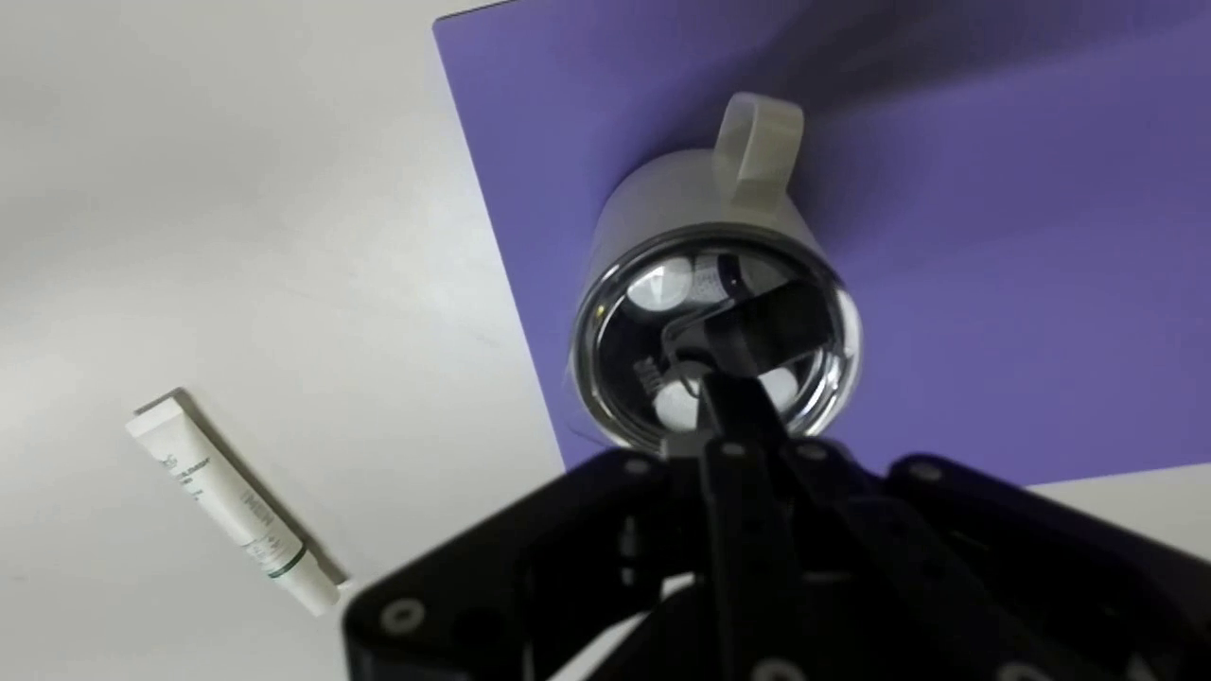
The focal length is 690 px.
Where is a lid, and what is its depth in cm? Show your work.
Pixel: (721, 299)
Edge pixels: (572, 350), (856, 318)
Size in the image = sqrt((856 - 572)^2 + (350 - 318)^2) = 286 px
Physical size: about 8.2 cm
Depth = focal length * physical size / size in the image = 690 * 8.2 / 286 = 19.8 cm
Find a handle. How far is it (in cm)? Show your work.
Pixel: (759, 143)
Edge pixels: (741, 208), (770, 98)
Size in the image = sqrt((770 - 741)^2 + (208 - 98)^2) = 114 px
Physical size: about 3.2 cm
Depth = focal length * physical size / size in the image = 690 * 3.2 / 114 = 19.4 cm
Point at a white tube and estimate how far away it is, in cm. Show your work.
Pixel: (166, 431)
Edge pixels: (147, 411), (333, 604)
Size in the image = sqrt((333 - 147)^2 + (604 - 411)^2) = 268 px
Physical size: about 14.0 cm
Depth = focal length * physical size / size in the image = 690 * 14.0 / 268 = 36.0 cm
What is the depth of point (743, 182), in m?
0.195
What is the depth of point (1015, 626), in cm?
7.6
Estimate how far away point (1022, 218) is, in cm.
27.9
